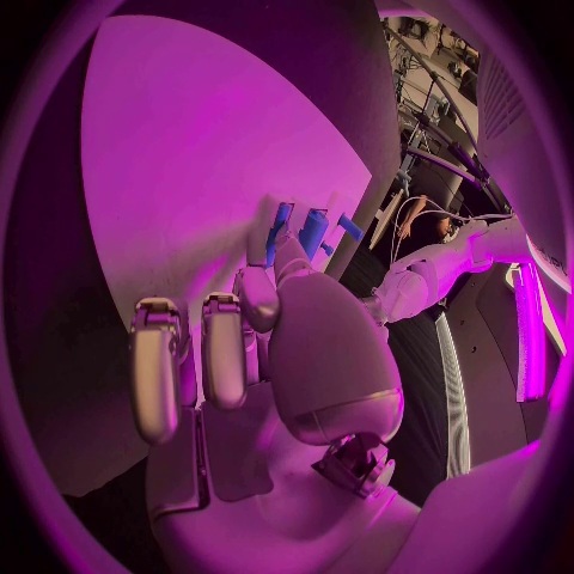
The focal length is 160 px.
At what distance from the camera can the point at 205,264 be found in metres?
0.11

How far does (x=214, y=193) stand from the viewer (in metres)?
0.08

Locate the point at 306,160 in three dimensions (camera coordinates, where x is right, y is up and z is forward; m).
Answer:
(0.021, 0.089, 0.124)

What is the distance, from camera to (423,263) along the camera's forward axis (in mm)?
282

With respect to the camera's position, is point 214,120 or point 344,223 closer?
point 214,120

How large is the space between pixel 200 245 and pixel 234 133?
60 mm

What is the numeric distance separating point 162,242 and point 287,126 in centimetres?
10.1

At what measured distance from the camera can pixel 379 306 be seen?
0.32m

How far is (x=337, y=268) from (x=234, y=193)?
46.9 cm

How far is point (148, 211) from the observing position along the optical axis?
0.197 feet

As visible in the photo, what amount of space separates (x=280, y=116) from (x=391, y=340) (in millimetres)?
1675

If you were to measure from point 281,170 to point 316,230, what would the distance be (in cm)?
5.6

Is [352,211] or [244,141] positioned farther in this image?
[352,211]

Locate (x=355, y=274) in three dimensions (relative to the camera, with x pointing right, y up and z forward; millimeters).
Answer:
(864, 115, 1779)

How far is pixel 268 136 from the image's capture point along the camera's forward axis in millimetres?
87

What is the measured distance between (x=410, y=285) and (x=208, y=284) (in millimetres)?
362

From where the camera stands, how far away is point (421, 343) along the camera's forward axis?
1.41 meters

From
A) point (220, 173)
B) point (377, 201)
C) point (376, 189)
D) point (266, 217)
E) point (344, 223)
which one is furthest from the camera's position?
point (377, 201)

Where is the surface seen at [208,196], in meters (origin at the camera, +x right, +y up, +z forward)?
(-0.043, 0.042, 0.083)

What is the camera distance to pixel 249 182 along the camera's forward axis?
3.86 inches

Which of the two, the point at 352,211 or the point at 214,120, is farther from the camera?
the point at 352,211

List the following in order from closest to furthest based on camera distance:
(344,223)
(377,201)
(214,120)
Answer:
(214,120) → (344,223) → (377,201)

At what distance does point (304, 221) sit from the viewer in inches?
5.84
